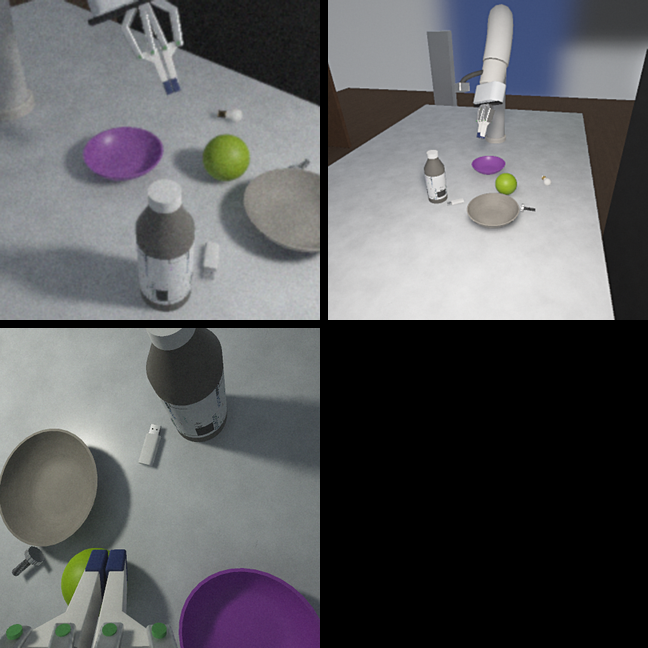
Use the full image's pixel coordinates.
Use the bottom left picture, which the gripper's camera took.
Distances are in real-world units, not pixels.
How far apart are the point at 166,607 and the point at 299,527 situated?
0.154m

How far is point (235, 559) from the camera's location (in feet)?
0.894

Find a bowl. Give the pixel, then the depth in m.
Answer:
(248, 613), 0.258 m

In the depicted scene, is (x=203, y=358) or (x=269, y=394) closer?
(x=203, y=358)

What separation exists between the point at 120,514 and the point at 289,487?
0.585 feet

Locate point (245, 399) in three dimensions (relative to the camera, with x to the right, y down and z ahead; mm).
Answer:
(91, -95, 295)

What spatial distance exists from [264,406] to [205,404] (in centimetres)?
10.2

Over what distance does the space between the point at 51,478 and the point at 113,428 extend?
0.336 ft

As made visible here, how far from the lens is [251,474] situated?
0.923 feet

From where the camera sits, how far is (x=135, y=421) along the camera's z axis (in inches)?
12.84

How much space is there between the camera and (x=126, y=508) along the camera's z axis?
0.311 meters

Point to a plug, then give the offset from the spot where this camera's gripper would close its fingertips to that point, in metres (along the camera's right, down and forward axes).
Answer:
[151, 446], offset (0.014, -0.085, 0.175)

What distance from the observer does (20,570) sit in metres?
0.319

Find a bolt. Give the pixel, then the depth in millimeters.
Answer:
(31, 558), 309 millimeters

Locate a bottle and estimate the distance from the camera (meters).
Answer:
(189,379), 0.189 meters

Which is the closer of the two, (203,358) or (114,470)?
(203,358)

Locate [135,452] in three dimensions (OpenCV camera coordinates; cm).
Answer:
(-2.9, -4.2, 31.9)

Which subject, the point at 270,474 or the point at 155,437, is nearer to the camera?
the point at 270,474

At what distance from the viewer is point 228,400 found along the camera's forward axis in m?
0.300

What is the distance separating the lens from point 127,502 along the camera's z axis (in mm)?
312

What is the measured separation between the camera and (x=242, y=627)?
258 millimetres
